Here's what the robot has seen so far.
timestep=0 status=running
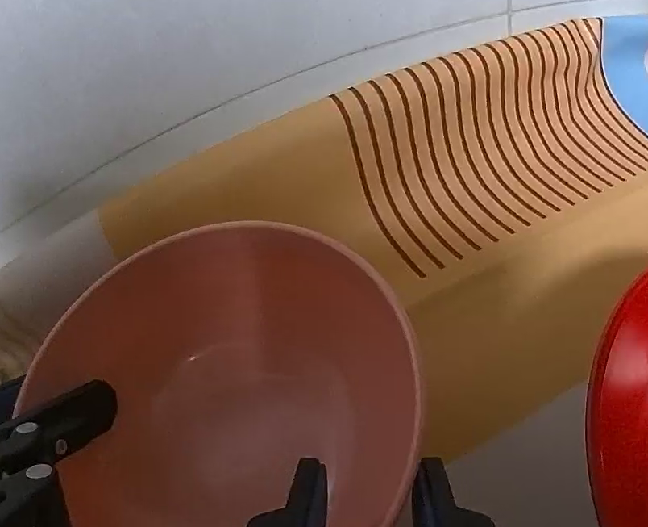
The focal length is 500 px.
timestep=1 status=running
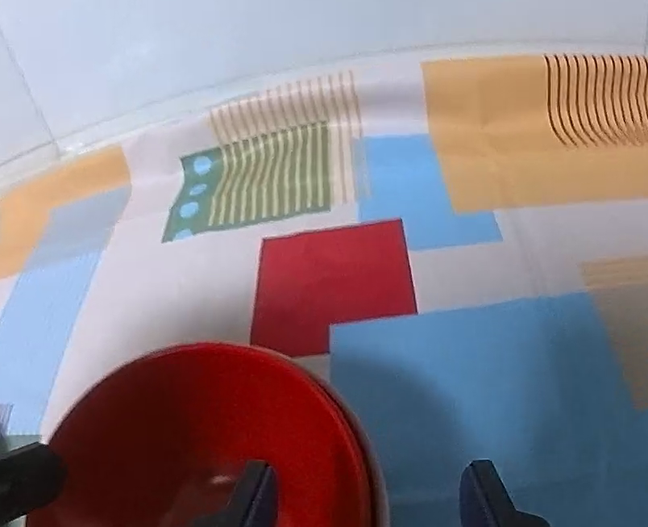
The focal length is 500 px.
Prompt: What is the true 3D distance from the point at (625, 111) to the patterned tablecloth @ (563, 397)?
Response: 298 millimeters

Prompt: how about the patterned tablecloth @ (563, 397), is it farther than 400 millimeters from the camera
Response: No

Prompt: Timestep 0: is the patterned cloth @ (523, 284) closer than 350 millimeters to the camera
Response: Yes

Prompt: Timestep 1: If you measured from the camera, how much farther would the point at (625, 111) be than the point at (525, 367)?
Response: 140 millimeters

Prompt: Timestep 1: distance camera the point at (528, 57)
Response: 366 millimeters

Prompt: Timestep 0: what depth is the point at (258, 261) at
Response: 167 millimeters

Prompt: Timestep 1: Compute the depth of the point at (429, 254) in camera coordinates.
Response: 300 millimeters

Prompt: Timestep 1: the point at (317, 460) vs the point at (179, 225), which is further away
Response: The point at (179, 225)

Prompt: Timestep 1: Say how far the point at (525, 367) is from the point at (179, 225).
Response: 274 millimeters

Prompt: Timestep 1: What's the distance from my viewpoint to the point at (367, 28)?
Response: 387 millimeters

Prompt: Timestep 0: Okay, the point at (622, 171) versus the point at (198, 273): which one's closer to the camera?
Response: The point at (198, 273)

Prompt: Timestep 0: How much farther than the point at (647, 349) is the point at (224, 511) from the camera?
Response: 43 millimeters

